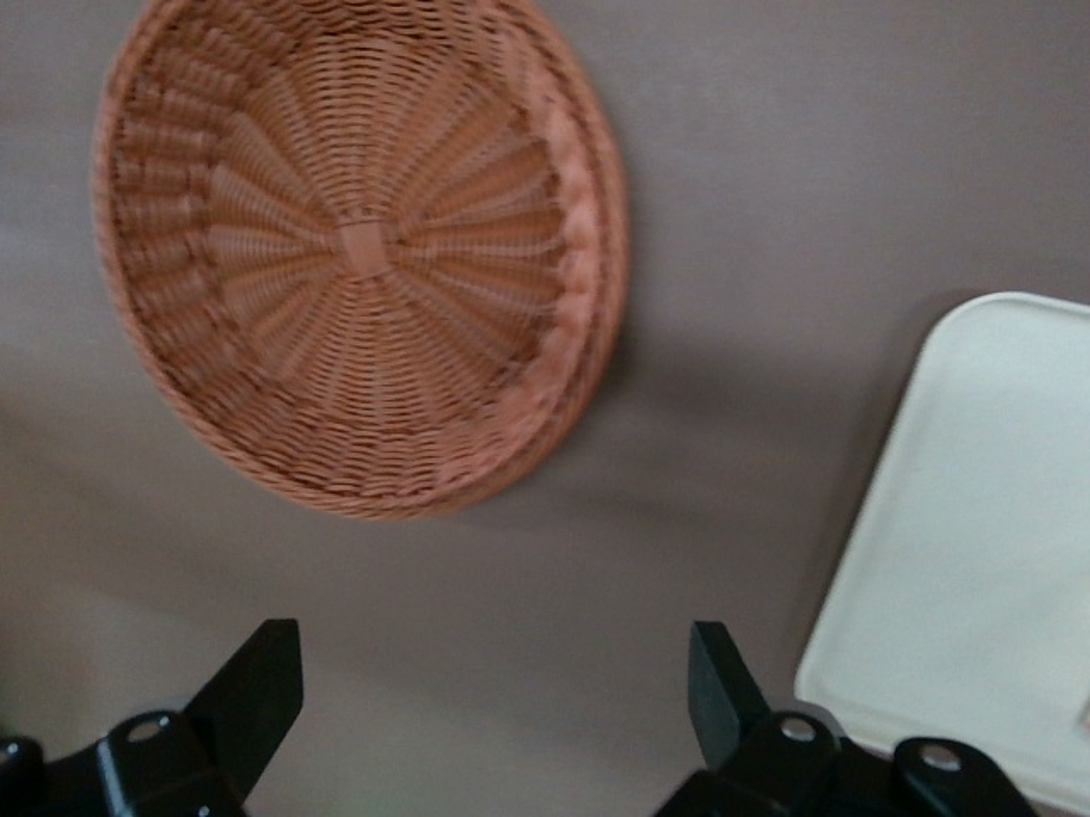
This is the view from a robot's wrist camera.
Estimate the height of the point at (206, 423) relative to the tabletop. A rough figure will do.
5 centimeters.
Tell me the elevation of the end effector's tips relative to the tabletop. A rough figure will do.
23 centimeters.
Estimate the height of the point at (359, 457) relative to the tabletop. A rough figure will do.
3 centimeters.
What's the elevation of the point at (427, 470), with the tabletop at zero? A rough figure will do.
4 centimeters.
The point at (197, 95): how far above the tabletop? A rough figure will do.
3 centimeters.
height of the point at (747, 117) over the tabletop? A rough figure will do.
0 centimeters.
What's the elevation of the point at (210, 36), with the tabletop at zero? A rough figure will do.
4 centimeters.
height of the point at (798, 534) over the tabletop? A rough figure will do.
0 centimeters.
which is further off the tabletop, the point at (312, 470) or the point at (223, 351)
The point at (312, 470).
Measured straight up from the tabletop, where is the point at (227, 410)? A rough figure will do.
4 centimeters.
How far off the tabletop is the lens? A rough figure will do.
36 centimeters.
